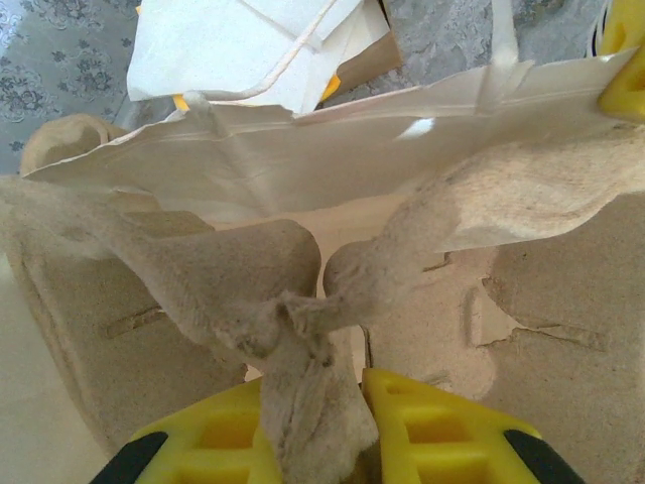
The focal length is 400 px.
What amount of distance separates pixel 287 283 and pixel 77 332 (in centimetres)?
5.9

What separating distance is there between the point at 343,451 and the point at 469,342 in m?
0.077

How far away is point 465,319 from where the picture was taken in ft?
0.394

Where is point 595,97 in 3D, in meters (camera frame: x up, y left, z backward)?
(0.032, -0.059, -0.086)

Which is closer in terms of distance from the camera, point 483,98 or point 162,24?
point 483,98

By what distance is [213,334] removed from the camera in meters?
0.061

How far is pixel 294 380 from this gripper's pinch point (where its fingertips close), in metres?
0.040

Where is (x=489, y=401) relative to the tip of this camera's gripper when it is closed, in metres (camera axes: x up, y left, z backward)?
(-0.016, -0.050, -0.032)

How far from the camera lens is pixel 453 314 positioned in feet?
0.389

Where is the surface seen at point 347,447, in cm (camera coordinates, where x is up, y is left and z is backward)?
(-3.0, -0.3, -5.8)

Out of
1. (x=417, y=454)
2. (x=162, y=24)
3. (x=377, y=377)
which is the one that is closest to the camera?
(x=417, y=454)

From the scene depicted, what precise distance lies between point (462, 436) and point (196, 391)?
0.253 feet

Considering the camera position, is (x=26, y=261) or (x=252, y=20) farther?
(x=252, y=20)

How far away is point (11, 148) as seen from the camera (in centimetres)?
45.7

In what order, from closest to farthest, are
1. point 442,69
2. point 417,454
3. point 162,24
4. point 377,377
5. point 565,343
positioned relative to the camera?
1. point 417,454
2. point 377,377
3. point 565,343
4. point 442,69
5. point 162,24

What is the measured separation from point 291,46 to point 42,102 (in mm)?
307

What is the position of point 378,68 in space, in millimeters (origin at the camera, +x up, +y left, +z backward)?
(175, -51, -396)

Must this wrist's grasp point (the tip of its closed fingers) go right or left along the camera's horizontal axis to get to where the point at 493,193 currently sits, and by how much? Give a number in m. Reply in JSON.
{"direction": "right", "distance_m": 0.024}

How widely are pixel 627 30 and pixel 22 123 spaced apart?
1.861 ft

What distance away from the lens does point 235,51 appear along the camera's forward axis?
0.404 metres

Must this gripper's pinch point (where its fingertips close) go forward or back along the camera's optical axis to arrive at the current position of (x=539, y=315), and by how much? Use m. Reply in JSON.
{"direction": "forward", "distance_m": 0.023}

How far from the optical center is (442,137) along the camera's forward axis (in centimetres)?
9.8

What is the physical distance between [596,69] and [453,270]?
5.9 cm

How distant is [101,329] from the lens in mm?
99

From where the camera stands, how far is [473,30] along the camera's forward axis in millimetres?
385

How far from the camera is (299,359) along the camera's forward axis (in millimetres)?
58
